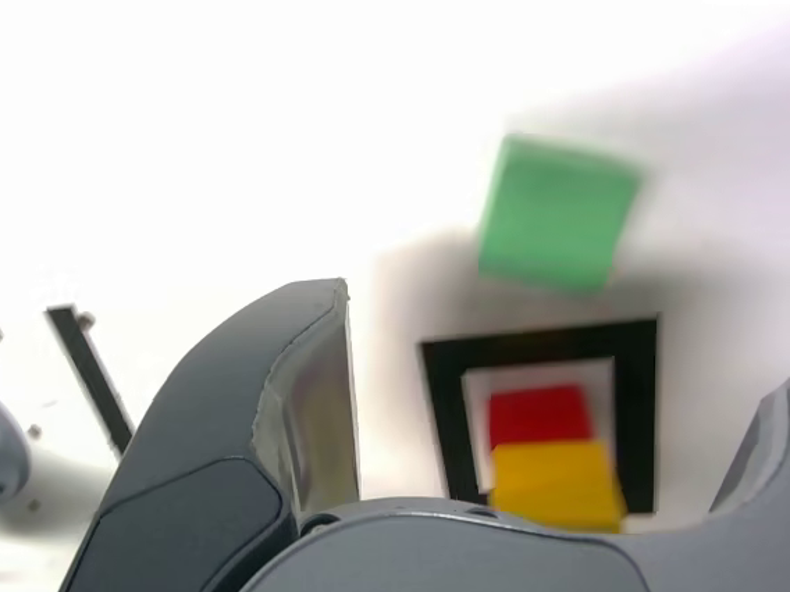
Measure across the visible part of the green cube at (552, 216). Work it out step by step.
Physical size ~ 4.1 cm
Endpoints: (487, 200), (619, 234)
Apparent size = sqrt((619 - 487)**2 + (234 - 200)**2) = 136 px
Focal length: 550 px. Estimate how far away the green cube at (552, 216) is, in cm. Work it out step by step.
Distance from the camera = focal length * physical size / apparent size = 550 * 4.1 / 136 = 16.6 cm
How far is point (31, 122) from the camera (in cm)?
23.6
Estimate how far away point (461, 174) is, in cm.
20.5
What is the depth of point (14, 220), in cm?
26.2
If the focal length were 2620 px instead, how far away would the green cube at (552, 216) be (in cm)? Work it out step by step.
Distance from the camera = focal length * physical size / apparent size = 2620 * 4.1 / 136 = 79.0 cm
